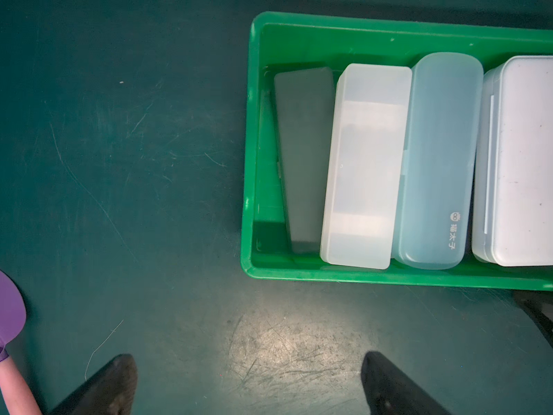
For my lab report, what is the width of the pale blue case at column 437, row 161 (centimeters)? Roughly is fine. My estimate is 8 cm.
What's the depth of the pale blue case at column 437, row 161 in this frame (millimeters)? Close to 253 mm.
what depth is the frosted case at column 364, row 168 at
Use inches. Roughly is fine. About 10 in from the camera.
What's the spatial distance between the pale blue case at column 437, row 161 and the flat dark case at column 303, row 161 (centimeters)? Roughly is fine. Roughly 14 cm.
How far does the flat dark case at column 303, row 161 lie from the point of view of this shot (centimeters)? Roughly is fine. Approximately 27 cm.
